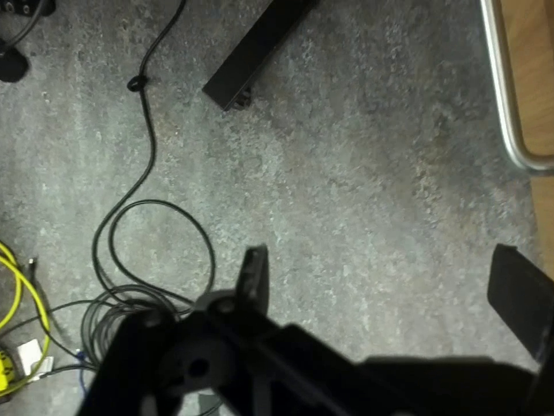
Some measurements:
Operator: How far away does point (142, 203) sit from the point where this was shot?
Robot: Point (142, 203) sits about 40.9 inches away.
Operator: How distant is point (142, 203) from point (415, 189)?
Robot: Close to 25.1 inches.
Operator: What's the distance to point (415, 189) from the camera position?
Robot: 34.8 inches.
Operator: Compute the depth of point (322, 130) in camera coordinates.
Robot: About 36.6 inches.
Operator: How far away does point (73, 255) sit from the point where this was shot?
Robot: Roughly 42.9 inches from the viewpoint.
